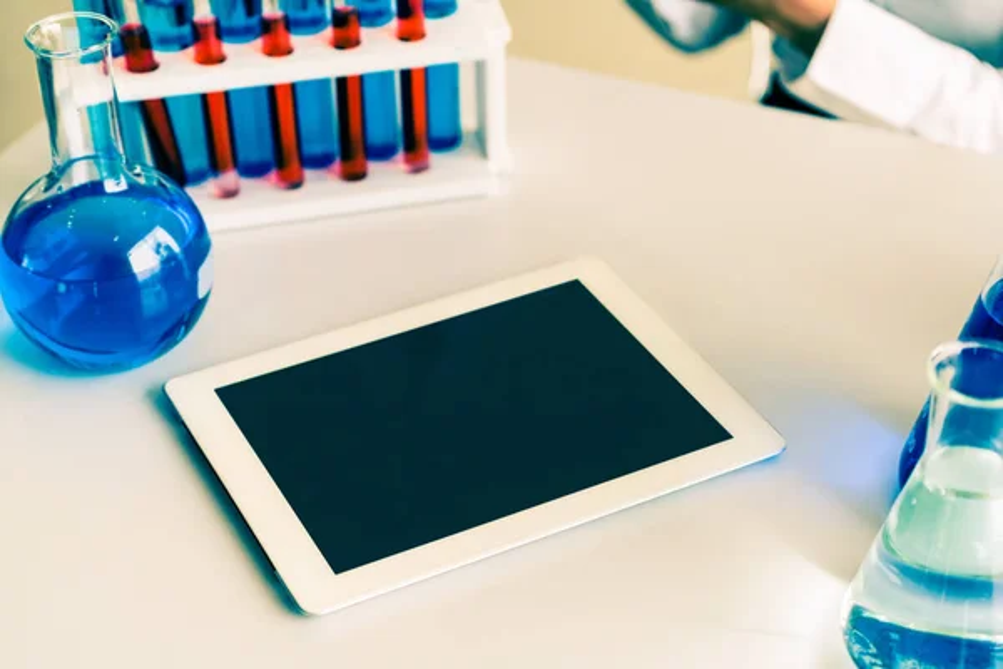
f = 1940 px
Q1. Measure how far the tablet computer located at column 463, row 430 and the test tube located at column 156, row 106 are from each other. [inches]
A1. 10.0

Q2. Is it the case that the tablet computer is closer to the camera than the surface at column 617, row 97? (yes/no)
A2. yes

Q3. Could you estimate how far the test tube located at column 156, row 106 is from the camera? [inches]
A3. 40.3

